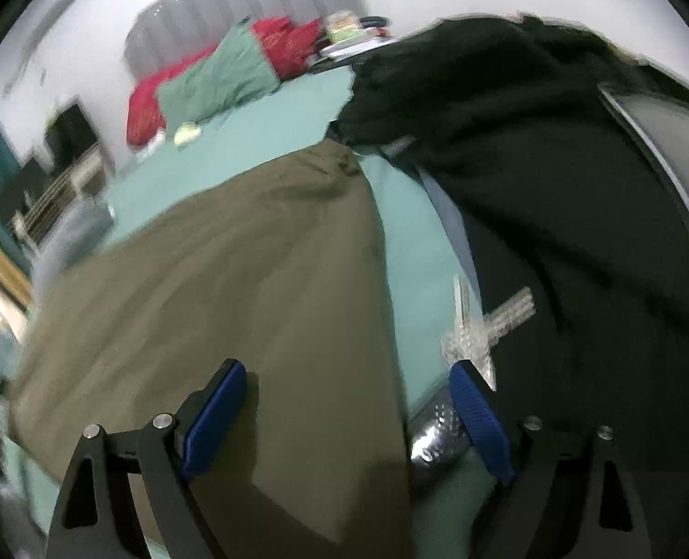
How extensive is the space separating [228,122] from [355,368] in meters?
0.831

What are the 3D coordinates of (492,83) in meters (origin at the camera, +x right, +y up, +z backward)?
(0.116, 0.157, -0.161)

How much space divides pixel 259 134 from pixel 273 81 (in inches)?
20.84

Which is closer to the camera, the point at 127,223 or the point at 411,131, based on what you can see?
the point at 411,131

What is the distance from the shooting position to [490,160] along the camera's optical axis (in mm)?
154

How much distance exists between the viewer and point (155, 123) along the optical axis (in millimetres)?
1019

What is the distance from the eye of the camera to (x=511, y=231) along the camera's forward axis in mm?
131

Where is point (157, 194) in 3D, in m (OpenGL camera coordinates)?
(-0.408, 0.187, -0.498)

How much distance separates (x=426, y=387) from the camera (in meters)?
0.131

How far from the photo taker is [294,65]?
2.892 ft

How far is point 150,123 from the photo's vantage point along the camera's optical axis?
1013 millimetres

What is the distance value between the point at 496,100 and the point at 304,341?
0.694 ft

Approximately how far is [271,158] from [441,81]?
0.929 ft

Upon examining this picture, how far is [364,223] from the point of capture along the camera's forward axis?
0.205m

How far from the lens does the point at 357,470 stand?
9.4cm

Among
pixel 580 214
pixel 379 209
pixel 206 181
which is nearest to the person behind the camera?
pixel 580 214

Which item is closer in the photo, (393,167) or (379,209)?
(379,209)

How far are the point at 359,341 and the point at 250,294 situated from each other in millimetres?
72

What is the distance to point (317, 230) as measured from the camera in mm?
204

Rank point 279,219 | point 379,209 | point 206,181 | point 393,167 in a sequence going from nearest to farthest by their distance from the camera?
point 279,219 → point 379,209 → point 393,167 → point 206,181

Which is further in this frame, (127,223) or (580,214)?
(127,223)

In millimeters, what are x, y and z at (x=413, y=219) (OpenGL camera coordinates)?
(55, 48, -218)

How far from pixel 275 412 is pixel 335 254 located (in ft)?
0.341
